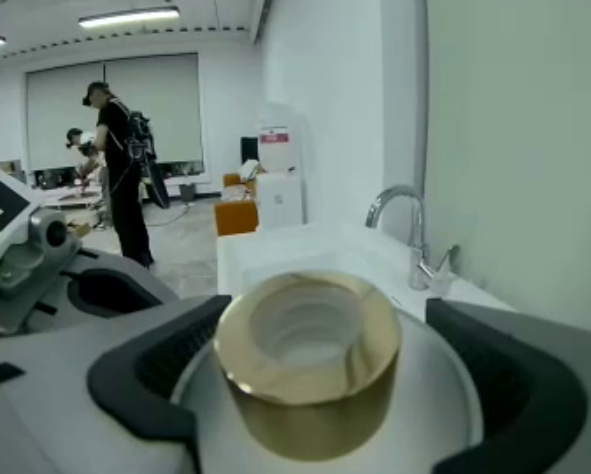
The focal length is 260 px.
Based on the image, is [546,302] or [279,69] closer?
[546,302]

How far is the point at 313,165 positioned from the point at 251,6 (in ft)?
10.118

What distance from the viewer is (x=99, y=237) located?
316.6 centimetres

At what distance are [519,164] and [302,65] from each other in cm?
147.5

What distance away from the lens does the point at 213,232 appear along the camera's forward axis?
3434 millimetres

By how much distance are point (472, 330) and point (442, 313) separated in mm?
18

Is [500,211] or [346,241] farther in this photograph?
[346,241]

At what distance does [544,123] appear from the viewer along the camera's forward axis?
35.6 centimetres

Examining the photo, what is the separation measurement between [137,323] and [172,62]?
5.275 meters

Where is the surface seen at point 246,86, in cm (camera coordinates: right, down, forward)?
(-90.9, -255.3, 409.4)

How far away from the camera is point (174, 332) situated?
86 mm

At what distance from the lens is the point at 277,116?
5.319ft

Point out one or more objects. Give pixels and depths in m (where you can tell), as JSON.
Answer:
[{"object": "person", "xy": [118, 190]}, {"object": "bottle", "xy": [311, 429]}, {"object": "gold collar", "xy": [304, 385], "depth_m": 0.072}]

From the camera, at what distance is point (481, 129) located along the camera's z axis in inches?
20.34

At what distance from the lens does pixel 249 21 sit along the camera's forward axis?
337.4cm

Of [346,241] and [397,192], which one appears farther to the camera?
[346,241]

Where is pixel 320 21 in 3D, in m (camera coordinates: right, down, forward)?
(0.105, -1.068, 1.048)

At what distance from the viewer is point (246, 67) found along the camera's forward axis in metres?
3.961
